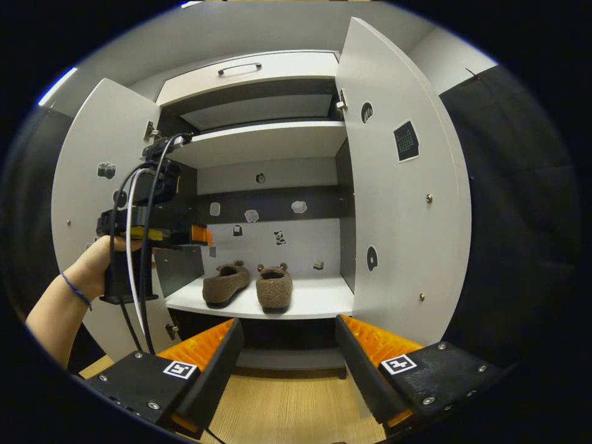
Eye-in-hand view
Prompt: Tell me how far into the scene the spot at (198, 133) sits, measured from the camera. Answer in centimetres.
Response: 64.2 cm.

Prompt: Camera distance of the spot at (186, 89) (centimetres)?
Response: 37.9 cm.

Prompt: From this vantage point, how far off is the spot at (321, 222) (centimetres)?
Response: 66.8 cm.

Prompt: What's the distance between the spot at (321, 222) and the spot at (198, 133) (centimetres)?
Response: 62.1 cm.

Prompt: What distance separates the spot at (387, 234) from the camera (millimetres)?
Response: 240 mm.

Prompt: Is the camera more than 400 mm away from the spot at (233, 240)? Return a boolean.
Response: True

